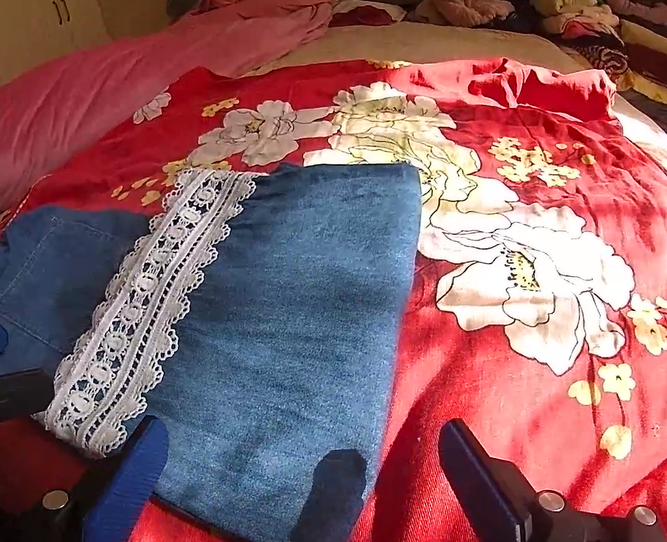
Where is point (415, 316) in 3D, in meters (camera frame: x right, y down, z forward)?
(0.043, 0.023, 0.192)

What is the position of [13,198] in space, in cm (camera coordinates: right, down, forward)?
(-54.7, -15.2, 47.2)

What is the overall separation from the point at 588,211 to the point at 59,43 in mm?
2972

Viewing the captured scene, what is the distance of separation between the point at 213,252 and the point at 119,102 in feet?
1.857

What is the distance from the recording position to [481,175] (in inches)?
11.68

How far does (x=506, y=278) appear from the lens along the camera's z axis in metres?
0.196

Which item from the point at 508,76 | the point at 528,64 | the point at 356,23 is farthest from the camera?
the point at 356,23

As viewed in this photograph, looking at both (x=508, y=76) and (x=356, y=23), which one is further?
(x=356, y=23)

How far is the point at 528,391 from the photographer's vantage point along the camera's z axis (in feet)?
0.488

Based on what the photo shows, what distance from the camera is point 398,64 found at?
0.513 m

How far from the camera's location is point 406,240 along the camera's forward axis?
8.27 inches

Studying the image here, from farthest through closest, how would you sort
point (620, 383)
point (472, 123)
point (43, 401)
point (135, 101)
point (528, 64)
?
point (528, 64)
point (135, 101)
point (472, 123)
point (620, 383)
point (43, 401)

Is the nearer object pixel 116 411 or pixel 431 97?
pixel 116 411

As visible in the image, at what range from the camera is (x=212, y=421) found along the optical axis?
0.151 meters

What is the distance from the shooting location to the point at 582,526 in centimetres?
5.2

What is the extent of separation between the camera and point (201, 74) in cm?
65.5

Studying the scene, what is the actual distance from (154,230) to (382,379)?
178 millimetres

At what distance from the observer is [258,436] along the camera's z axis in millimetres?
144

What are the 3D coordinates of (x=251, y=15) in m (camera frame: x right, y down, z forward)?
(-0.273, -0.964, 1.143)

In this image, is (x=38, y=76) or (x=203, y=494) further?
(x=38, y=76)

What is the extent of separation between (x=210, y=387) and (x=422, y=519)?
0.363 ft

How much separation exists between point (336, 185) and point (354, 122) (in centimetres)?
17.8

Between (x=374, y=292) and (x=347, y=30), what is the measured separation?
4.713 ft
